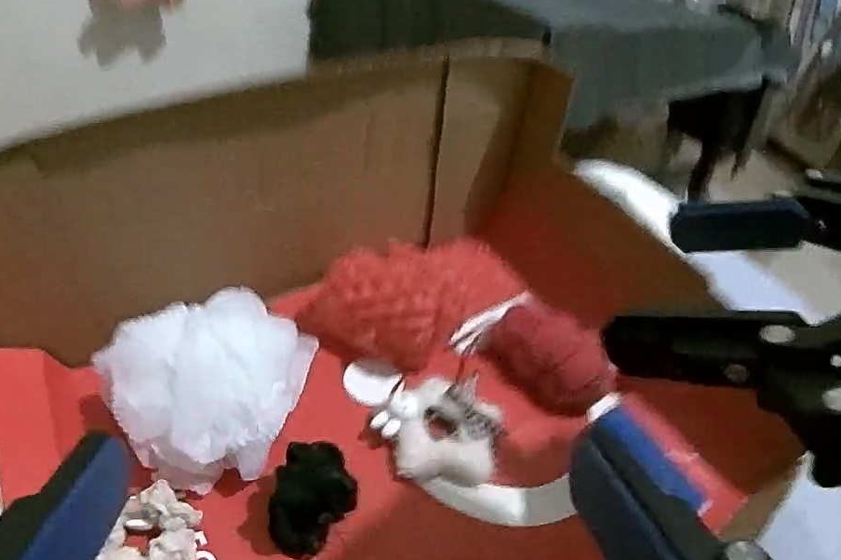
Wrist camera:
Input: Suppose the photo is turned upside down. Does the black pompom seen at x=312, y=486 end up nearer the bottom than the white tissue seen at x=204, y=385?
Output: no
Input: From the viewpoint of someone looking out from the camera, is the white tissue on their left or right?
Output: left
